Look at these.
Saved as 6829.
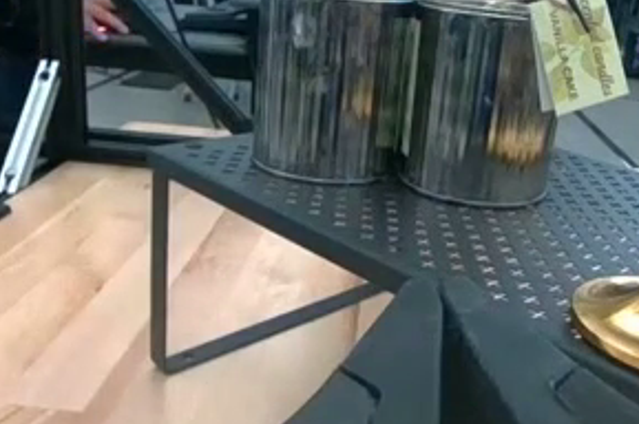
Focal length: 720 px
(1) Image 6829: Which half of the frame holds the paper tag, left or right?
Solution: Right
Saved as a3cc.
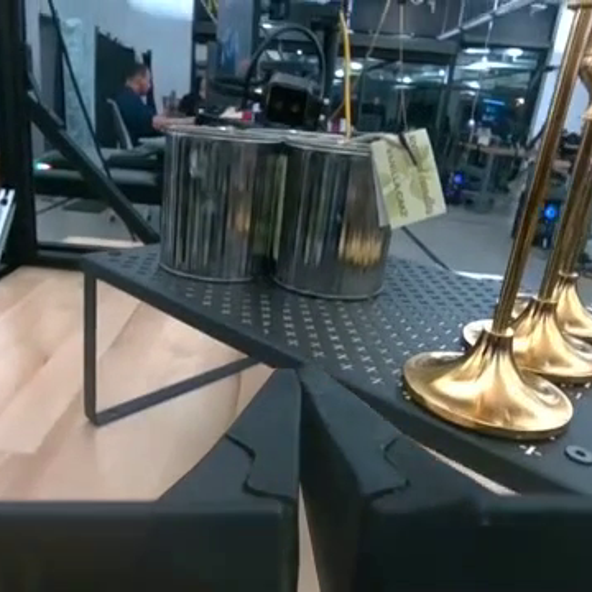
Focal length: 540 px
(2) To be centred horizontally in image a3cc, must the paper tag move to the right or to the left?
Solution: Left
